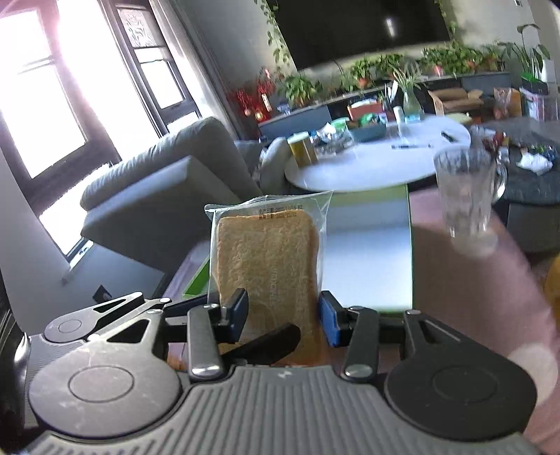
Give me the depth of pixel <107, 192>. (Unit: m) Round it. Number only.

0.7

I'd like to know the distance between pixel <447, 77> and pixel <257, 102>. (Unit: m) Round it. Number only.

1.8

which is nearer, the grey sofa at <157, 189> or pixel <110, 126>

grey sofa at <157, 189>

From where the camera stands, is pixel <368, 299> or pixel <175, 84> closer?

pixel <368, 299>

depth of pixel <140, 51>
(Unit: m) Round it. Number only.

1.5

